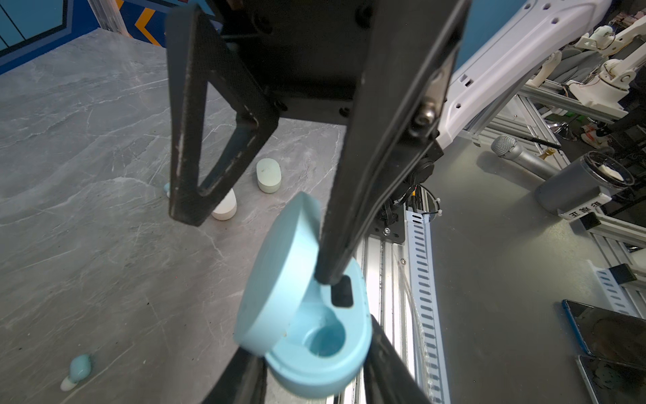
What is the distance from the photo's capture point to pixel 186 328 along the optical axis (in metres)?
0.267

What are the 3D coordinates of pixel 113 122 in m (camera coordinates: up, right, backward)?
(0.129, -0.371, -0.416)

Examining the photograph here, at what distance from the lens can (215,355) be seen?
0.258 meters

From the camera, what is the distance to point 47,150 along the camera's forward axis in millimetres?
360

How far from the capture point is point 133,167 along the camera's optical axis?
1.221 ft

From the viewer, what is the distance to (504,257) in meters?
0.408

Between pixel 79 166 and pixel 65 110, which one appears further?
pixel 65 110

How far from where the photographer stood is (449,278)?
0.364m

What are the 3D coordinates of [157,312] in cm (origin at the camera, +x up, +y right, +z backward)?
(-12.8, -18.8, -27.0)

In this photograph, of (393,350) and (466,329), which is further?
(466,329)

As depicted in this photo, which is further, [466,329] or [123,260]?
[466,329]

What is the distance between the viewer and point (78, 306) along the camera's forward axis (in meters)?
0.259

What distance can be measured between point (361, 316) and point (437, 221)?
0.410m

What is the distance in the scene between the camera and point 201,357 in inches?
10.03

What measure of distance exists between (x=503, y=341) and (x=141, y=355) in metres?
0.467

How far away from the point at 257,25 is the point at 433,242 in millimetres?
408

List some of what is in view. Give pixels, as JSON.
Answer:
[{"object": "pale blue charging case", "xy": [317, 349]}]

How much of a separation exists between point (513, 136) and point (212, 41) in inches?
32.97
